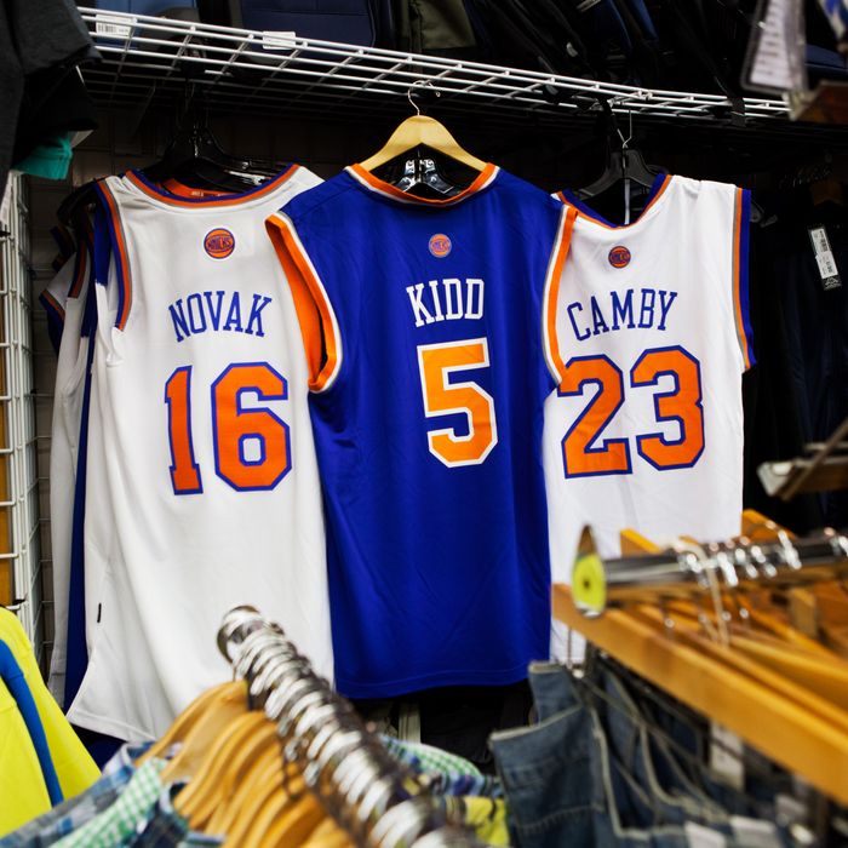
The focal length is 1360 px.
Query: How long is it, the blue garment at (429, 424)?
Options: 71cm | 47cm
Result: 71cm
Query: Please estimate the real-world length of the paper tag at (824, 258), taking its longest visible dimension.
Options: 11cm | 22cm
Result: 11cm
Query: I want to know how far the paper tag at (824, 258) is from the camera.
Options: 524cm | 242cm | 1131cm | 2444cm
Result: 242cm
